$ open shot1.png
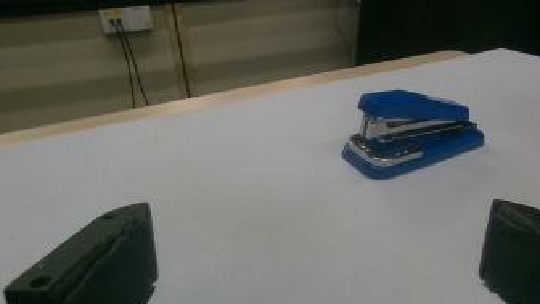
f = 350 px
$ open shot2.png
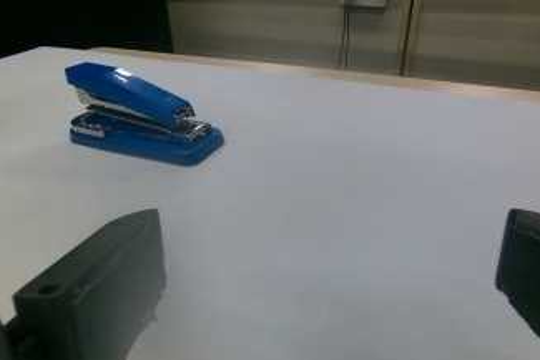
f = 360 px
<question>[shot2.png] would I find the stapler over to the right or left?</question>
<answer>left</answer>
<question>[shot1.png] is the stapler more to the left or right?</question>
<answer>right</answer>
